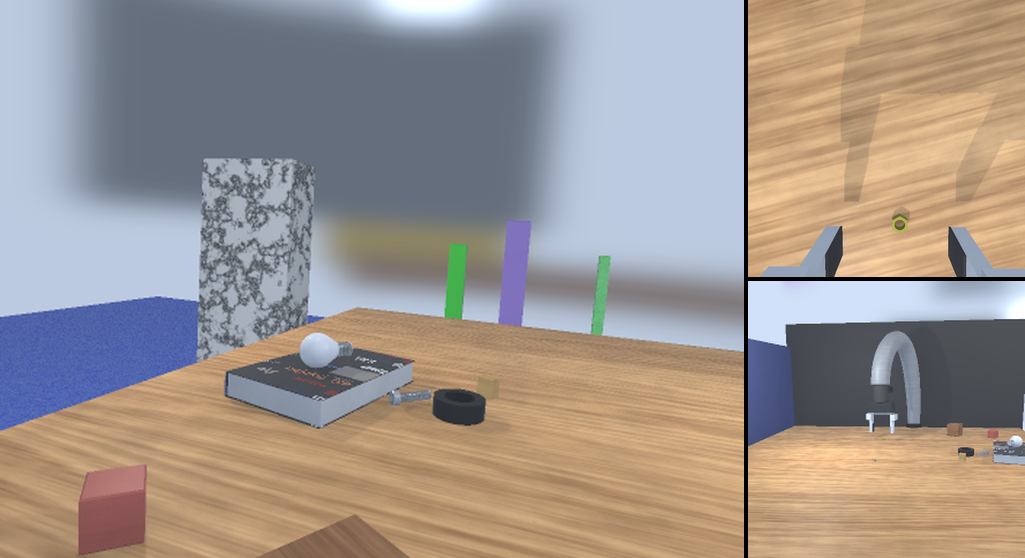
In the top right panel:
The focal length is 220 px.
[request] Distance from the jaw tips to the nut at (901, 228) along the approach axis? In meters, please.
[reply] Around 0.028m forward.
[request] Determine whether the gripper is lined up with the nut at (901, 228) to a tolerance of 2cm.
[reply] Yep
